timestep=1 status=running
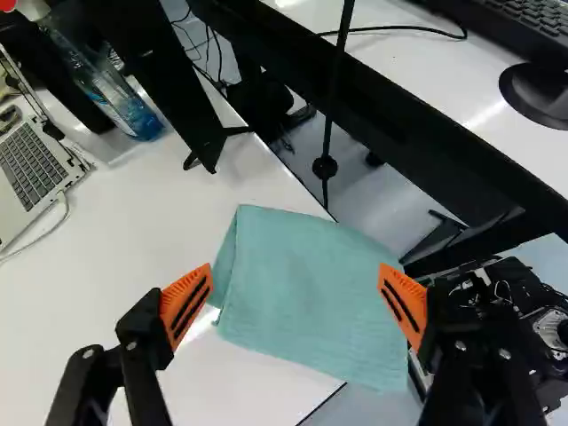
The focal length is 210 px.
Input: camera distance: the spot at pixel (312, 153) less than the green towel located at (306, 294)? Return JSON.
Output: {"answer": false}
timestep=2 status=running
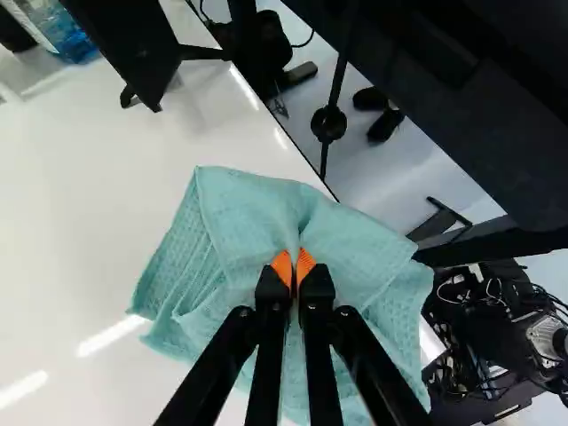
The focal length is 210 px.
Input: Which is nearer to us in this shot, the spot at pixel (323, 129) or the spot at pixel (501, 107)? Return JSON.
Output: {"answer": "spot at pixel (501, 107)"}
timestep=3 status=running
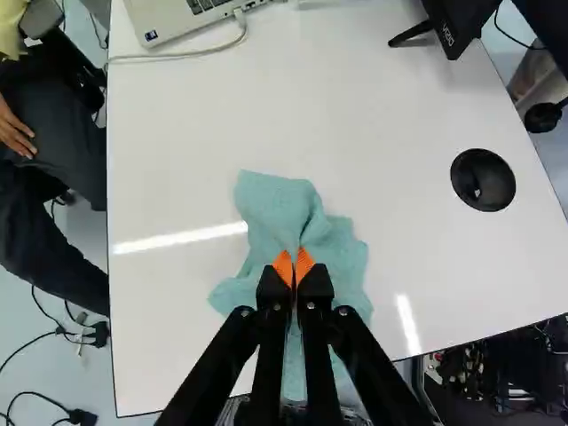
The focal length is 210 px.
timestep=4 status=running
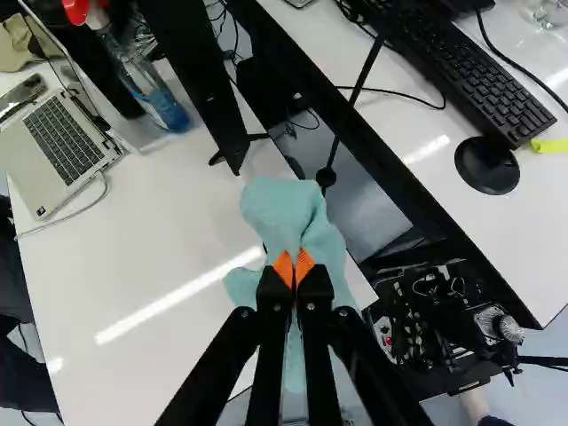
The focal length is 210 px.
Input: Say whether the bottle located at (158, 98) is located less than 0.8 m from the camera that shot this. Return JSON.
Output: {"answer": true}
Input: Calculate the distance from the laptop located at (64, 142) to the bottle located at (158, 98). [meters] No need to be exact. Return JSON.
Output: {"answer_m": 0.29}
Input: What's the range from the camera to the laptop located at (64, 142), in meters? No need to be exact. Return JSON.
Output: {"answer_m": 0.49}
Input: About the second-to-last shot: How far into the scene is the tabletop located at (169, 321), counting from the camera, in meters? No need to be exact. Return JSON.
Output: {"answer_m": 0.25}
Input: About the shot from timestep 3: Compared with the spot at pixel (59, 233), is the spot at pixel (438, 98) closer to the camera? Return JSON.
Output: {"answer": true}
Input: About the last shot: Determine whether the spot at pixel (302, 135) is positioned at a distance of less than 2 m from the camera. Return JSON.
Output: {"answer": true}
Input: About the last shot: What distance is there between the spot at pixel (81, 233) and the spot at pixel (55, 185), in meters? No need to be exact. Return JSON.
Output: {"answer_m": 0.14}
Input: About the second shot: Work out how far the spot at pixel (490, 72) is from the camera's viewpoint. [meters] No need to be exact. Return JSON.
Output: {"answer_m": 0.16}
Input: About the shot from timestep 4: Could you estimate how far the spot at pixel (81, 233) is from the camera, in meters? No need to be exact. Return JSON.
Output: {"answer_m": 0.44}
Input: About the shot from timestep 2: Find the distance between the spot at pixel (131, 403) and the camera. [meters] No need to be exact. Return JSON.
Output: {"answer_m": 0.18}
